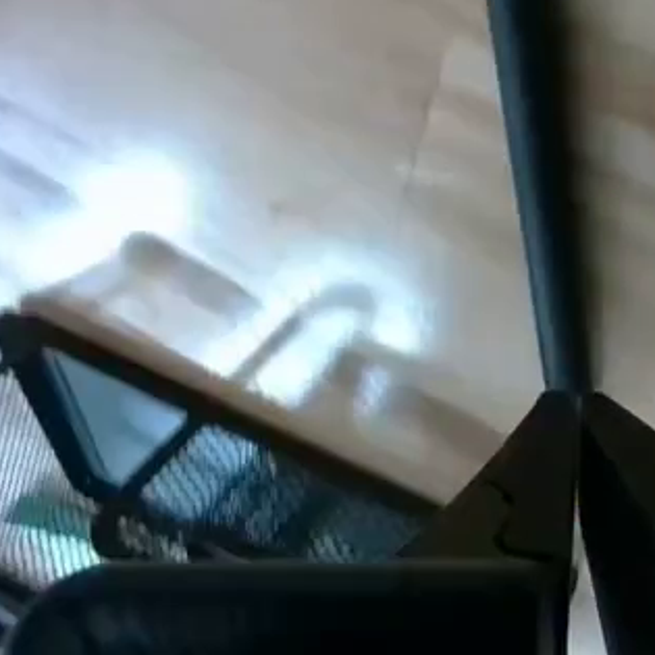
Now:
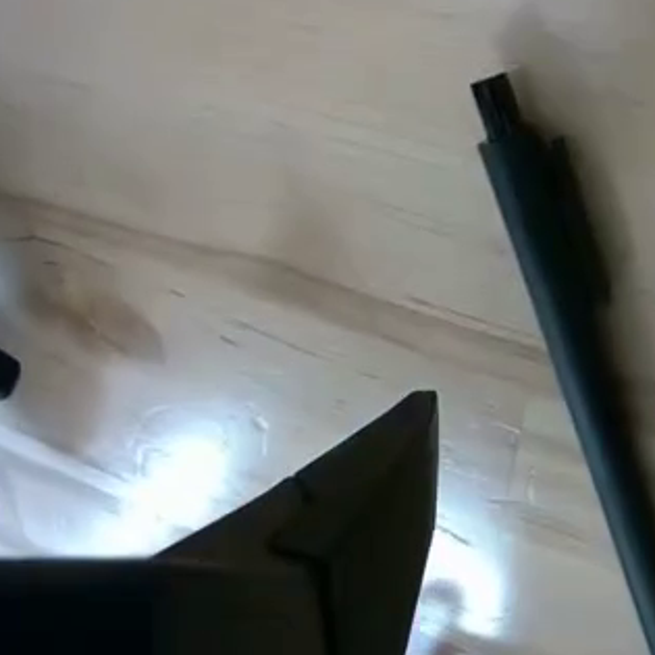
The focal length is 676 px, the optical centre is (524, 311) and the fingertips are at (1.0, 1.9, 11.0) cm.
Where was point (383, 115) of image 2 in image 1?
out of view
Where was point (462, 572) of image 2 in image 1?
[369, 271]
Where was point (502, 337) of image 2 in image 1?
out of view
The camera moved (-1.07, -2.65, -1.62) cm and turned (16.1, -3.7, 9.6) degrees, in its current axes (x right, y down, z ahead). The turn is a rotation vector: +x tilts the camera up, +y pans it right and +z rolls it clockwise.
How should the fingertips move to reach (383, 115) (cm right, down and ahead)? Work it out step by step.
Match in image 1: out of view, so can't triangulate
Estimated depth ≈ 12.1 cm
Right of the camera = (x − centre x) × depth ÷ focal length = (383 − 524) × 12.1 ÷ 676 = -2.5 cm
Down from the camera = (y − centre y) × depth ÷ focal length = (115 − 311) × 12.1 ÷ 676 = -3.5 cm
Offset = (right, down, depth) − fingertips = (-2.5, -3.5, 12.1) − (1.0, 1.9, 11.0) = (-3.5, -5.4, 1.1) cm
Is that point where the fingertips would close? no
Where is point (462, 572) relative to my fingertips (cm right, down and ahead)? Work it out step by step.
Match in image 1: (369, 271)
Lens distortion: small
With the camera's turn undone = (369, 271) rotated by (-16.1, 3.7, -9.6) degrees = (422, 486)
Parallax in y = 486 − 572 = -86 px
Pixels from centre = 486 − 311 = 175 px
Depth = (focal length × move down − pixels from centre × move ahead) ÷ parallax = (676 × (-2.65) − 175 × (-1.62)) ÷ (-86) = (-1791.4 − (-283.5)) ÷ (-86) = -1507.9 ÷ (-86) = 17.5 cm
Right of the camera = (x − centre x) × depth ÷ focal length = (462 − 524) × 17.5 ÷ 676 = -1.6 cm
Down from the camera = (y − centre y) × depth ÷ focal length = (572 − 311) × 17.5 ÷ 676 = 6.8 cm
Offset = (right, down, depth) − fingertips = (-1.6, 6.8, 17.5) − (1.0, 1.9, 11.0) = (-2.6, 4.9, 6.5) cm
Is that point where the fingertips would close? no
